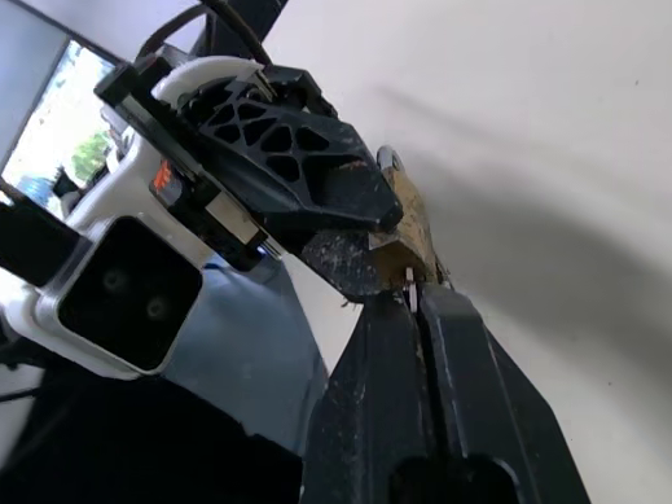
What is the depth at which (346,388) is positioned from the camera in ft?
0.220

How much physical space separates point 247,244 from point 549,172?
0.129 metres

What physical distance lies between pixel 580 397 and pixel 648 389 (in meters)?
0.021

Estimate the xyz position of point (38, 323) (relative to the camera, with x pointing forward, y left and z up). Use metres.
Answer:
(0.150, 0.086, -0.021)

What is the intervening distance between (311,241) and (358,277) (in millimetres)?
26

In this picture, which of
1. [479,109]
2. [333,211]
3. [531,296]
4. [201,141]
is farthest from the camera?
[479,109]

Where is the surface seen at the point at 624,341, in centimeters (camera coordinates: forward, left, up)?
(15.8, -9.2, -2.9)

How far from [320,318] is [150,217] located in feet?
0.448

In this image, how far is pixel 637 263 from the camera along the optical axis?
166 millimetres

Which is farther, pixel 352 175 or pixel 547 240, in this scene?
pixel 547 240

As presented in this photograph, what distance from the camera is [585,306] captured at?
0.569 ft

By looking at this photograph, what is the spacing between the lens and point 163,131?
0.138 m

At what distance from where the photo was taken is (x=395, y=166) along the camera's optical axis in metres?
0.118

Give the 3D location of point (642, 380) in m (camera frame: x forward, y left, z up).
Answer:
(0.150, -0.093, -0.039)

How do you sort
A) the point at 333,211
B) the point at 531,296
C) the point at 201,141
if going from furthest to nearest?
the point at 531,296 > the point at 201,141 > the point at 333,211

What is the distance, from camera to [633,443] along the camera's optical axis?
145 mm

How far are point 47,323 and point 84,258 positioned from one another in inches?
0.82

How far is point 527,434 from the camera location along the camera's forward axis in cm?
6.1

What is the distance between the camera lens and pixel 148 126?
138 mm

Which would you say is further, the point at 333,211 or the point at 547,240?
the point at 547,240

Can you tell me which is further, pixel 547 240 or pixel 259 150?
pixel 547 240

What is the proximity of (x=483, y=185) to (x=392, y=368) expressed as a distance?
0.185 m

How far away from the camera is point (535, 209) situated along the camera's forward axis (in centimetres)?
20.8
